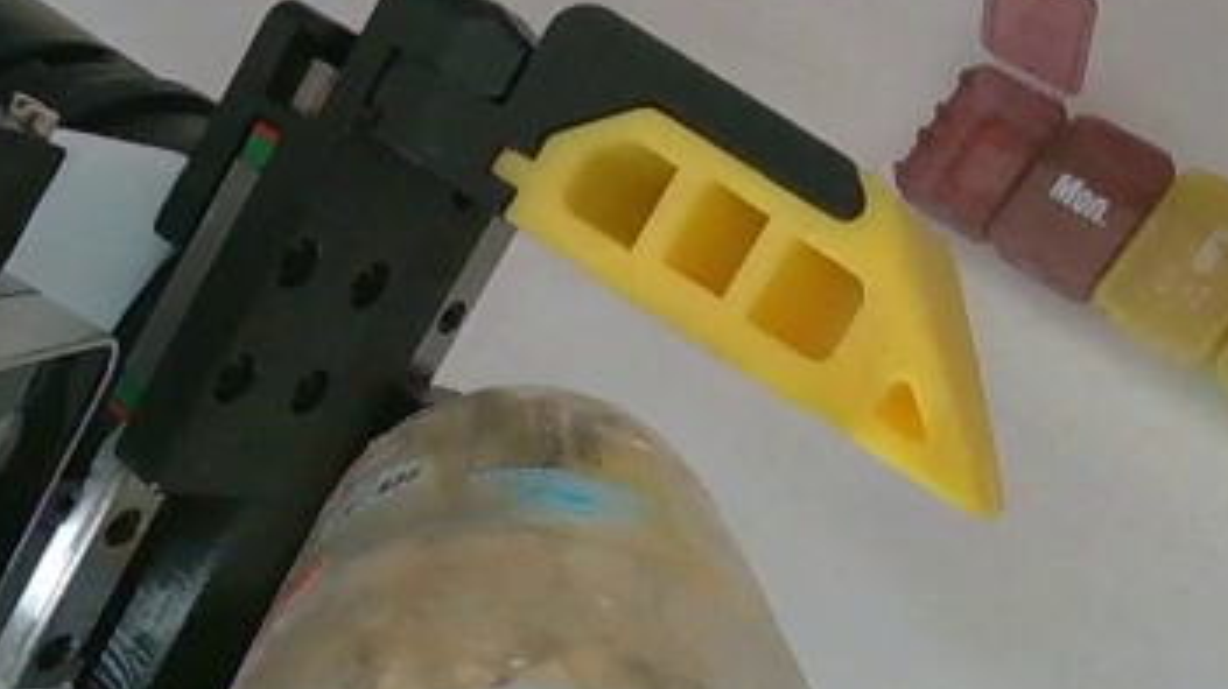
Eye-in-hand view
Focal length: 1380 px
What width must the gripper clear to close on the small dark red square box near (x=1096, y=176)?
~27 mm

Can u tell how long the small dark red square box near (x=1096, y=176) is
~40 mm

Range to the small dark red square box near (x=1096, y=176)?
~323 mm

